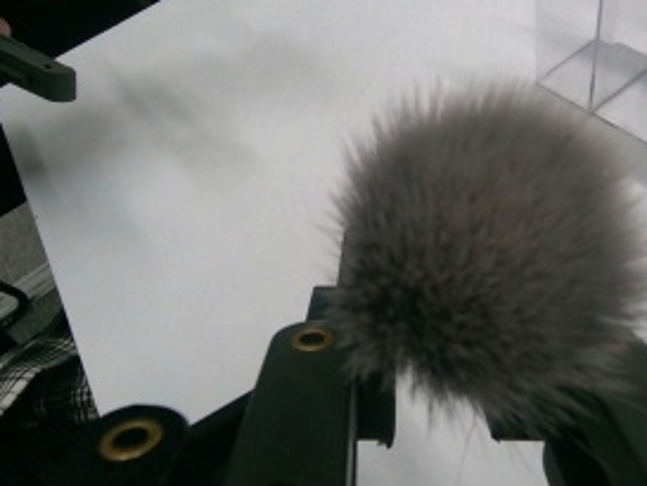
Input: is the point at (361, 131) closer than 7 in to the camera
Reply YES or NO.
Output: NO
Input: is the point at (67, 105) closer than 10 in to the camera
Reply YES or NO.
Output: NO
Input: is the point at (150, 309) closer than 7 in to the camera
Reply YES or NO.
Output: NO
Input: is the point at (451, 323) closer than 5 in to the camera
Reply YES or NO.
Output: YES
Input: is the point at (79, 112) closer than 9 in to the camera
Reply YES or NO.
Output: NO
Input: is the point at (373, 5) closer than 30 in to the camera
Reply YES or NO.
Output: YES
